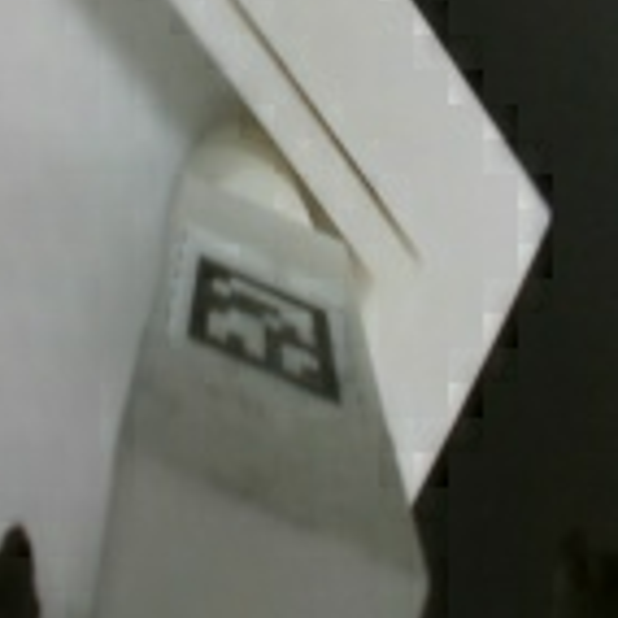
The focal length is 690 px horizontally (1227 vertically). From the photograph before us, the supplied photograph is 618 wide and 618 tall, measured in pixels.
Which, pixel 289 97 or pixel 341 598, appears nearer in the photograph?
pixel 341 598

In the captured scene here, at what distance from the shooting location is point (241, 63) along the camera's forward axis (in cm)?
13.0

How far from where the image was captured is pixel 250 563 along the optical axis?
69mm

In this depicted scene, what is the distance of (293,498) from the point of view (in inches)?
2.82

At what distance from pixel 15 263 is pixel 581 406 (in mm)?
149

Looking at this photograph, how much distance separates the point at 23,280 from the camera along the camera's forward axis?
15.6 centimetres

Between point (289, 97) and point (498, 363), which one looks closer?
point (289, 97)

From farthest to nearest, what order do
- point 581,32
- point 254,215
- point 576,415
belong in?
point 576,415
point 581,32
point 254,215

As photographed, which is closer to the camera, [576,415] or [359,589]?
[359,589]

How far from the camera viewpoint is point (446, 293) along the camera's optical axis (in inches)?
5.79

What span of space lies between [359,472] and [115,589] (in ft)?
0.094

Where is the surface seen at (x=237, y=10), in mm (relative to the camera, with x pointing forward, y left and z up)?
(128, 13, 32)

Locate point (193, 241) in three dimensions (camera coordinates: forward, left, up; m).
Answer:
(0.107, 0.018, 0.006)

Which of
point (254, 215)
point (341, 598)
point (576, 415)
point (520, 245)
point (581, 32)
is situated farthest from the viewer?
point (576, 415)

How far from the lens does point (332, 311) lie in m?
0.110

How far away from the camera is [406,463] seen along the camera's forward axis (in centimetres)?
15.3

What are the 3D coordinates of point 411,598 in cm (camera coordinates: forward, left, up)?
(7.2, -1.0, -1.6)

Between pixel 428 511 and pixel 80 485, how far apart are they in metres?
0.092

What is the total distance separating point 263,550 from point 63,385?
109mm

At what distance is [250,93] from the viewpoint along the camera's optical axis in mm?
132

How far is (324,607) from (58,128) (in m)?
0.106

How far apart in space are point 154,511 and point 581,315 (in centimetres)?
15.1

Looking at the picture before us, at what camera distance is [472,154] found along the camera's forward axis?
14.2 centimetres
